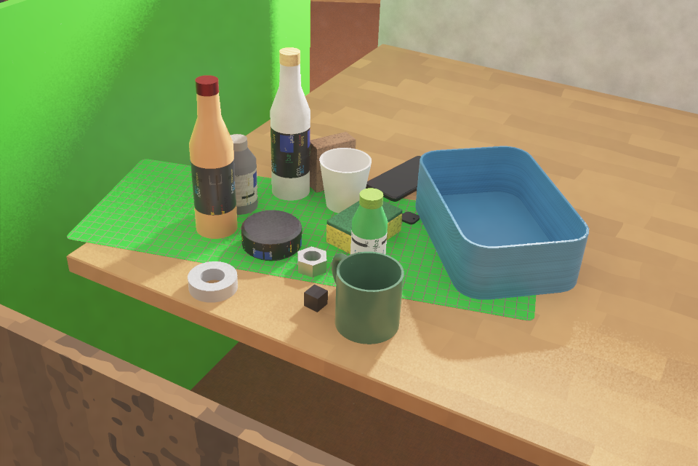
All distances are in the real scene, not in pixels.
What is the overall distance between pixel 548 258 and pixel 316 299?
305mm

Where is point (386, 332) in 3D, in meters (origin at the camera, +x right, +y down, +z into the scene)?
(0.045, 0.121, 0.958)

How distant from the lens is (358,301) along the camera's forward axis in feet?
3.035

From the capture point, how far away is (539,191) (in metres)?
1.179

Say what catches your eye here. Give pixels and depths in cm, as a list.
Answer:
- bottle (290,132): 116.4 cm
- key (410,218): 119.3 cm

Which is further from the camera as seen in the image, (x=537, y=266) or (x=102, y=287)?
(x=102, y=287)

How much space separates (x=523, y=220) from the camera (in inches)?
47.25

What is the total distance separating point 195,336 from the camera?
1859mm

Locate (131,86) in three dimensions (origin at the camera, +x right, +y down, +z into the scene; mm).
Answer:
(-389, -262, 1410)

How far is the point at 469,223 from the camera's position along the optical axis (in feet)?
3.897

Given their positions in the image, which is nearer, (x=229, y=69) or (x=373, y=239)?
(x=373, y=239)

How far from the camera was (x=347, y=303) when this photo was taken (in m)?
0.936

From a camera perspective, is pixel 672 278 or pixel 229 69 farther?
pixel 229 69

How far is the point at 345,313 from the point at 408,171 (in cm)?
42.0

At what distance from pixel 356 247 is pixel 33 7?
0.613 meters

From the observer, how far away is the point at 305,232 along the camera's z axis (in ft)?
3.794

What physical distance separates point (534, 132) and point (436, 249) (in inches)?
17.77

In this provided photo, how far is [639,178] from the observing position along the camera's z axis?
1.328m
